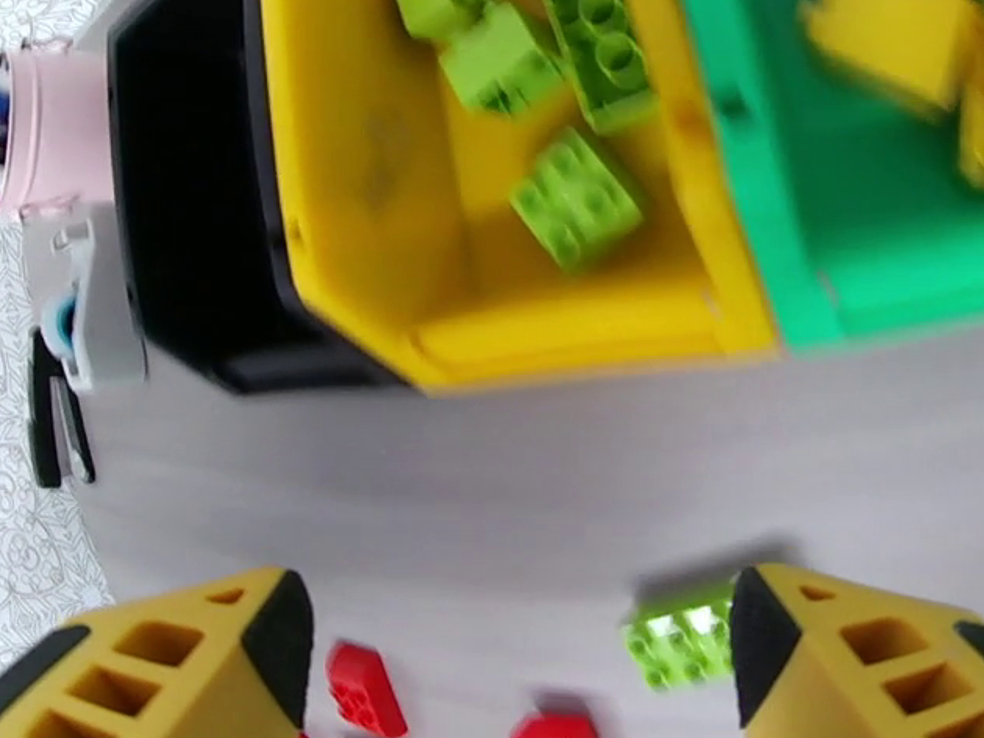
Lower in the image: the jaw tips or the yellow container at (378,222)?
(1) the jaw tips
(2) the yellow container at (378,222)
1
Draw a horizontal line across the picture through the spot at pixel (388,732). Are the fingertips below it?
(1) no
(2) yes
1
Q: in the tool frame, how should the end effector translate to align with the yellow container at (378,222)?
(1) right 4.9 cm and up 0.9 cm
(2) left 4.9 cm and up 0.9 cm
2
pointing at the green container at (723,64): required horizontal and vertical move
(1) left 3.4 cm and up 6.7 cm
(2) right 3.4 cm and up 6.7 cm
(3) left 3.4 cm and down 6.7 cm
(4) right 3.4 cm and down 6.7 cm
2
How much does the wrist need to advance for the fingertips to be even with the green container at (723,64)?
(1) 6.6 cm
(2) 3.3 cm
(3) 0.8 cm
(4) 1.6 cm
1
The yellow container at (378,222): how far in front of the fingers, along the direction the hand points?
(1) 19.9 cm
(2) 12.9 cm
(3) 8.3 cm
2
